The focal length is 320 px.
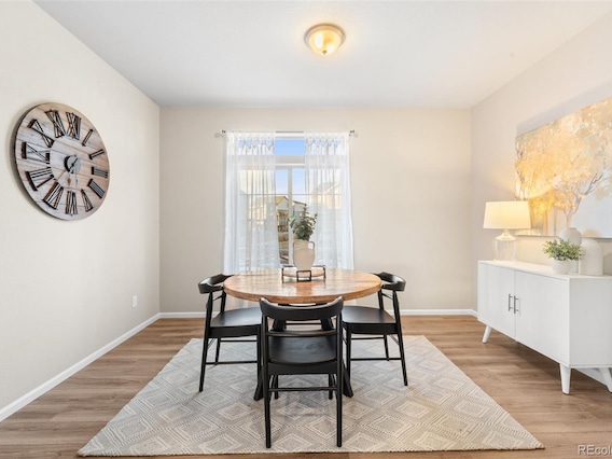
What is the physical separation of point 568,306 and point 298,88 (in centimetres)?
311

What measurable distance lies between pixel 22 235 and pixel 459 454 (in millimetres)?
2915

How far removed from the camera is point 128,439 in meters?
1.75

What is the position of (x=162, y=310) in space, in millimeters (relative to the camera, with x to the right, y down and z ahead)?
(-1868, 1055, 4120)

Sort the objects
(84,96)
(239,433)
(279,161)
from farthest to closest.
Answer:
(279,161), (84,96), (239,433)

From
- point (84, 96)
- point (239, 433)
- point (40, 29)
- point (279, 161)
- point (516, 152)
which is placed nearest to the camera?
point (239, 433)

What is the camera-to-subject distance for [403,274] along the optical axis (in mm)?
4221

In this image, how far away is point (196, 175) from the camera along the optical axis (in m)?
4.13

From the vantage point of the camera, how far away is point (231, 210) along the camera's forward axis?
406 centimetres

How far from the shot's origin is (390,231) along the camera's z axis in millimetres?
4219

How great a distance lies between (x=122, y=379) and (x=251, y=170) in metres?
2.59

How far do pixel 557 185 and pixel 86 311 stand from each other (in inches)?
164

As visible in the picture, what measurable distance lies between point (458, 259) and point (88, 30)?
4.57 metres

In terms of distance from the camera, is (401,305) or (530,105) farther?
(401,305)

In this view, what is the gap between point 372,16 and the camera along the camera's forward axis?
7.68 feet

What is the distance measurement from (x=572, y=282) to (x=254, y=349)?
8.52 ft

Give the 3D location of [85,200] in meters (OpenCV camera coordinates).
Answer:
(-1.85, -0.24, 2.65)

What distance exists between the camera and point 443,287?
4.26 m

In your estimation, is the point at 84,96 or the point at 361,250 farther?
the point at 361,250

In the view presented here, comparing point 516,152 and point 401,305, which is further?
point 401,305

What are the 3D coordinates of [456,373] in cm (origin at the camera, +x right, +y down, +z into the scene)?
(119, 114, 255)

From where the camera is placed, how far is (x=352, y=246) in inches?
161

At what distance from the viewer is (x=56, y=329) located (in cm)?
237
